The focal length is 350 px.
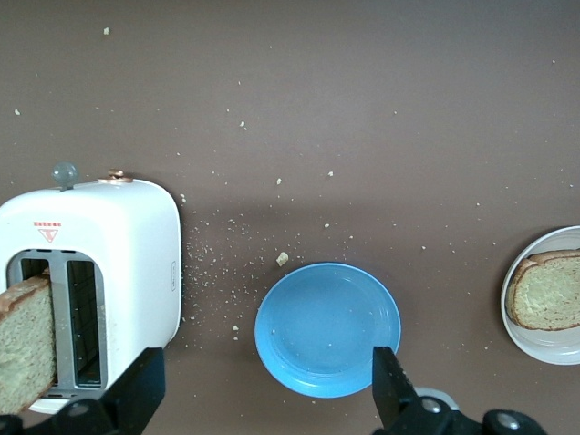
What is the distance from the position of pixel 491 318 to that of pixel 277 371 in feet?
1.04

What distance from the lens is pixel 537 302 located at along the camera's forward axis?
1.550ft

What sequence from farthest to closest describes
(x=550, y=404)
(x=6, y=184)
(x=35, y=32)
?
(x=550, y=404), (x=6, y=184), (x=35, y=32)

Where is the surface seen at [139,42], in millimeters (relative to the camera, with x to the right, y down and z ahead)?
(-187, -217, 437)

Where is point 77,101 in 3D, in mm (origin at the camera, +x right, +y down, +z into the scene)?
(-270, -148, 449)

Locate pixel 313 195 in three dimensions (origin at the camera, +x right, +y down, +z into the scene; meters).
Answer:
(0.031, -0.029, 0.471)

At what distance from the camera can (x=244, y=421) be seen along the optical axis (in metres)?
0.53

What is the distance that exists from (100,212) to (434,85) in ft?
1.35

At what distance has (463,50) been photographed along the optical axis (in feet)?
1.44

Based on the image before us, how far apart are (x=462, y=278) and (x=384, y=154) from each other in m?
0.21

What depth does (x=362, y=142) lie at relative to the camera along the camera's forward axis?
45.9cm

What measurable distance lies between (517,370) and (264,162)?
478 millimetres

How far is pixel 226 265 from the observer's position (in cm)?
48.7

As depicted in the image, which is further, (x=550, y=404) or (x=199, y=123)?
(x=550, y=404)

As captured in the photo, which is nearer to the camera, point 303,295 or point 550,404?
point 303,295

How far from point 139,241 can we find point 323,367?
1.044 feet

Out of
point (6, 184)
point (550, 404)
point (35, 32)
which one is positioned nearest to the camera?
point (35, 32)

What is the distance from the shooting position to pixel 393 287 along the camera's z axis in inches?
19.39

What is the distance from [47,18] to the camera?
43.2cm

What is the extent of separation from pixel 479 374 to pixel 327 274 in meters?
0.28

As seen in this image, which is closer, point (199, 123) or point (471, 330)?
point (199, 123)

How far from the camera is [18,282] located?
0.32 meters

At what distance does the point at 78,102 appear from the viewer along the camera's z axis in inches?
17.69
